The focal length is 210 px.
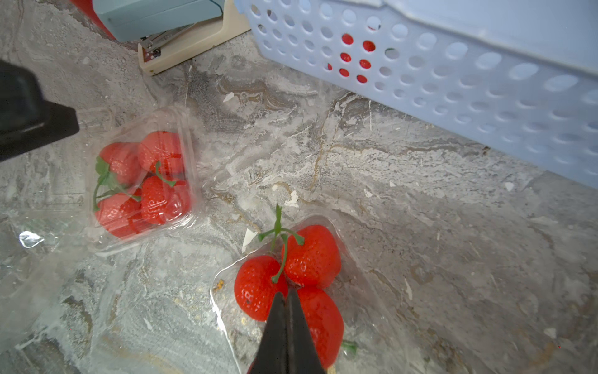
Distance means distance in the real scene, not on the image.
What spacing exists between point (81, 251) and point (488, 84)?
354mm

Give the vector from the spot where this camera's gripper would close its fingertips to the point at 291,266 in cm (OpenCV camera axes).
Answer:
(0.2, 0.1, 4.7)

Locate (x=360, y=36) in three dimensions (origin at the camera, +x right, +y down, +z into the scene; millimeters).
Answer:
(46, -86, 130)

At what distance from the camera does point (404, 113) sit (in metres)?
0.18

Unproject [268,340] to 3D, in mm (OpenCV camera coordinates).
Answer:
(-6, 48, 68)

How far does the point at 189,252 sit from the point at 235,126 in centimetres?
11.8

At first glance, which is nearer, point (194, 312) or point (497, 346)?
point (497, 346)

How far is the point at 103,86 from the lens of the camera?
25.7 cm

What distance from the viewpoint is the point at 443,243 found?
0.497ft

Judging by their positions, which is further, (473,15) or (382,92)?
(382,92)

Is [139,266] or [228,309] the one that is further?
[139,266]

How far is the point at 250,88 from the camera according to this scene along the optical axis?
21.2 cm

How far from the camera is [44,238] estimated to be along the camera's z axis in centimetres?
22.6

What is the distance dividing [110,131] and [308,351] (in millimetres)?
291

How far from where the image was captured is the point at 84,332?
19.4cm

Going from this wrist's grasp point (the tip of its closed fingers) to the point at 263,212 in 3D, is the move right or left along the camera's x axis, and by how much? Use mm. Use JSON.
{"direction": "left", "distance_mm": 22}

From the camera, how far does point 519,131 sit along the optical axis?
5.07 inches

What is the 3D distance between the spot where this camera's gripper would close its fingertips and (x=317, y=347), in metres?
0.05

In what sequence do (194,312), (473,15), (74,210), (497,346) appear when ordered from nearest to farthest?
(473,15), (497,346), (194,312), (74,210)

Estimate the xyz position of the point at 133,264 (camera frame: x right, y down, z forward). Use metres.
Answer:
(-0.145, 0.071, 0.198)

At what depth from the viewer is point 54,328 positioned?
201 mm

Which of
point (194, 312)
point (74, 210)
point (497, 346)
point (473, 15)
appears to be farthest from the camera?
point (74, 210)

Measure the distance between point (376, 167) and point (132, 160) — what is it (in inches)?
8.15

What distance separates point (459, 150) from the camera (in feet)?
0.53

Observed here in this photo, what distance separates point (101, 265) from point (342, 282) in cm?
22.9

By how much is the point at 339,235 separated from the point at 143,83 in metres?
0.27

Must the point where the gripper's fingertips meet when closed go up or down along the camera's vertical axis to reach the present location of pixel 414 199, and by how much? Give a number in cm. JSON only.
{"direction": "up", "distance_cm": 4.0}
